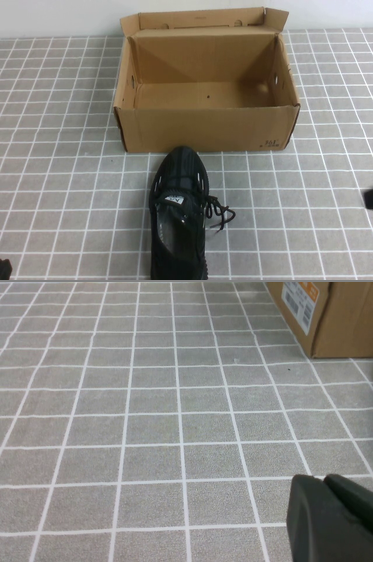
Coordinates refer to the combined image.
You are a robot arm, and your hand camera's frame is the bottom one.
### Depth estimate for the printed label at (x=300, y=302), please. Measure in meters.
about 0.419 meters

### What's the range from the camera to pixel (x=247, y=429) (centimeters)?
about 31.7 centimeters

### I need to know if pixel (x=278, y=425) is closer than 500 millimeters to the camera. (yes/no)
yes

